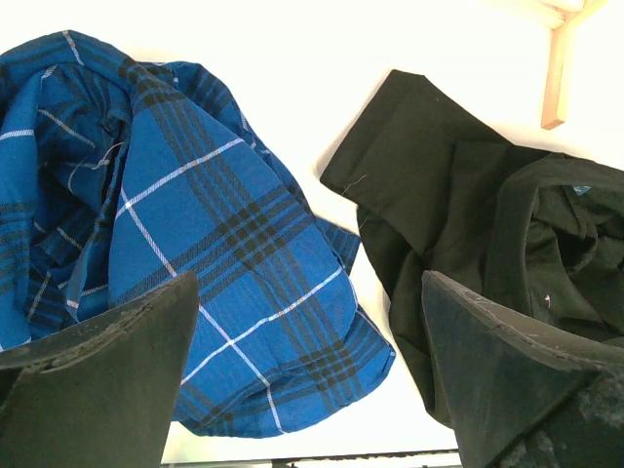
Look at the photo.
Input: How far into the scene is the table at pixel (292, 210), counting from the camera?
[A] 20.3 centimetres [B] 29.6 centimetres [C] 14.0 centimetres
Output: [B] 29.6 centimetres
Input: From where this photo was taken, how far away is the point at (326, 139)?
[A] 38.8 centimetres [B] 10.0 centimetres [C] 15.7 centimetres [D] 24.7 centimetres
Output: [A] 38.8 centimetres
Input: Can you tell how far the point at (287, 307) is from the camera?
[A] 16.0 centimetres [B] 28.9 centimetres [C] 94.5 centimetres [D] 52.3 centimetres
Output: [B] 28.9 centimetres
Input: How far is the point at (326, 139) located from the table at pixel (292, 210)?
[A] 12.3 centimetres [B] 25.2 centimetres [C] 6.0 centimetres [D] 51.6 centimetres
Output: [A] 12.3 centimetres
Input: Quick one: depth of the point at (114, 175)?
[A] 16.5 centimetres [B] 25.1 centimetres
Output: [B] 25.1 centimetres
